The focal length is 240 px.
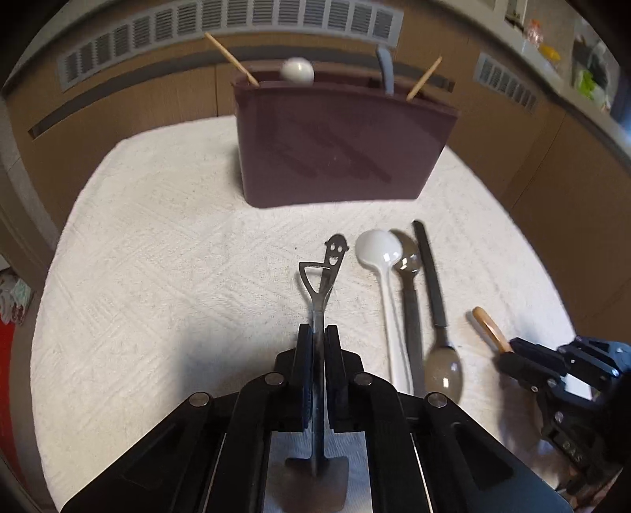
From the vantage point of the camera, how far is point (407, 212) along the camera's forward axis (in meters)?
0.22

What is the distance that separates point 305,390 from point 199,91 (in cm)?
42.0

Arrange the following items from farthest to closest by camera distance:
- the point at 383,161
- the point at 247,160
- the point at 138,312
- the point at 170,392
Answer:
the point at 383,161 > the point at 247,160 > the point at 138,312 > the point at 170,392

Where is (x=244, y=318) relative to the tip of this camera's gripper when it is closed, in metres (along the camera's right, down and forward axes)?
(-0.043, -0.004, 0.009)

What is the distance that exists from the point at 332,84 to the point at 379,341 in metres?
0.22

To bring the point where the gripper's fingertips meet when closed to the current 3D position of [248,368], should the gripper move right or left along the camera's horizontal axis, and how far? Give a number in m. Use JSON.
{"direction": "left", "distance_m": 0.037}

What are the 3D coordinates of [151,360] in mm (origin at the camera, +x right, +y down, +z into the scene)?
(-100, 57, 114)

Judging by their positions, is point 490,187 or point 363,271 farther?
point 490,187

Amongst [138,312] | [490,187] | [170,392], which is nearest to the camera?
[170,392]

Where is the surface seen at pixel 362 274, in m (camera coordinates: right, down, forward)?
(0.032, 0.006, 0.170)

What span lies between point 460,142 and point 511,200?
370 mm

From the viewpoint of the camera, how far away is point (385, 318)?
152 mm

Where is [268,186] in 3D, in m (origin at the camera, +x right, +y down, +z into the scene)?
(-0.038, -0.063, 0.180)

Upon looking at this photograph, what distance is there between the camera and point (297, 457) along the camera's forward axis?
97 mm

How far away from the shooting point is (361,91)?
128mm

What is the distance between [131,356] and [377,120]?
9.08 inches

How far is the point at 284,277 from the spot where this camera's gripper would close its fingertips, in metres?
0.05

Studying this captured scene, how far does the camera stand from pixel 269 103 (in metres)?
0.12

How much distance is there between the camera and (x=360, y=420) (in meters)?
0.07

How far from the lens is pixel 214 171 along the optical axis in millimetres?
223

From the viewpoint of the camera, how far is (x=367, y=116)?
145 millimetres

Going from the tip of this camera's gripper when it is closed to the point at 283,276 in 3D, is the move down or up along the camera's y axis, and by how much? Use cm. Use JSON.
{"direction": "up", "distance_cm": 2.9}

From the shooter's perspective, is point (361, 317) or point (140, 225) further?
point (140, 225)

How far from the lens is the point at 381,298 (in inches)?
6.33

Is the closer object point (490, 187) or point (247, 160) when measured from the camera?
point (247, 160)

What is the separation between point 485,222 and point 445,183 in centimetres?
7.3

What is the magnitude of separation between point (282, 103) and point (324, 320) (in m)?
0.14
